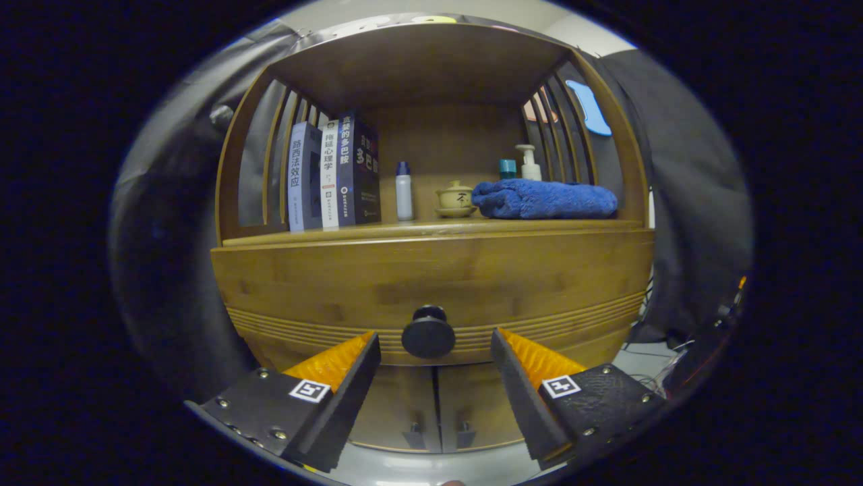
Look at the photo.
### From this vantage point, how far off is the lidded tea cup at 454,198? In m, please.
About 0.42 m

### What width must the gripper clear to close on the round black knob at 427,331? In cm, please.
About 4 cm

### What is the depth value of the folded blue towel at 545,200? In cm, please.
About 22 cm

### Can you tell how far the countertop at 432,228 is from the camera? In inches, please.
About 7 in

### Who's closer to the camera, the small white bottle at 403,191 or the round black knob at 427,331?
The round black knob

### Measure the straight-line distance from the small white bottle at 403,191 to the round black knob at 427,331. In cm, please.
About 35 cm

